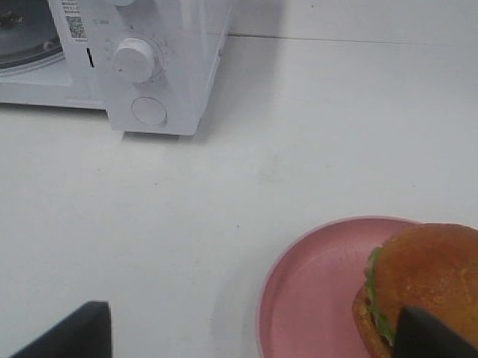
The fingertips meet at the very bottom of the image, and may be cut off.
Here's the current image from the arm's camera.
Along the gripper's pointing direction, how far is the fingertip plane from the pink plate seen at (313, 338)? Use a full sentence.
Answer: Ignoring sideways offset, the pink plate is ahead of the fingertips along the gripper's axis by 21.2 cm.
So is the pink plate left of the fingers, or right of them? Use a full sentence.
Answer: Relative to the gripper, the pink plate is on the right.
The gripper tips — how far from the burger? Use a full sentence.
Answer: The distance from the fingertips to the burger is 20.7 cm.
